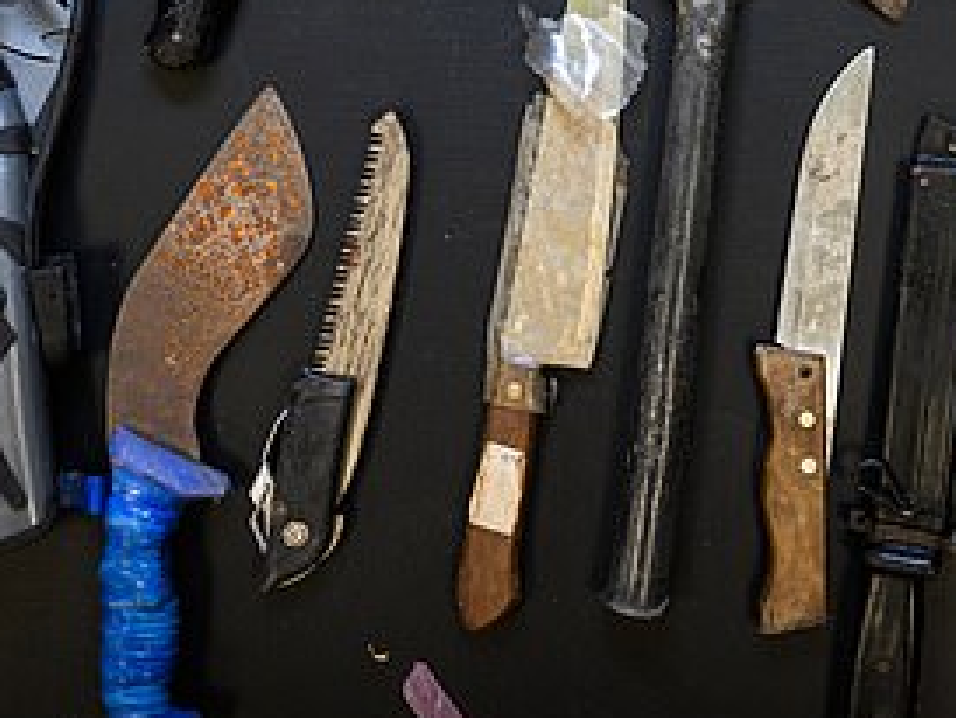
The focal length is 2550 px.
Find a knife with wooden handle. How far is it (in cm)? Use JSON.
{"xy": [810, 359], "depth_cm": 124.1}
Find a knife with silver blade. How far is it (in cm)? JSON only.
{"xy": [551, 274], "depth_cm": 124.1}
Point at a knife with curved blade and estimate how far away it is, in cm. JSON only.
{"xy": [169, 390], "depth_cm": 123.9}
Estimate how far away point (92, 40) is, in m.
1.258
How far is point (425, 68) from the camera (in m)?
1.263
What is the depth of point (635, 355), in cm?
124.9
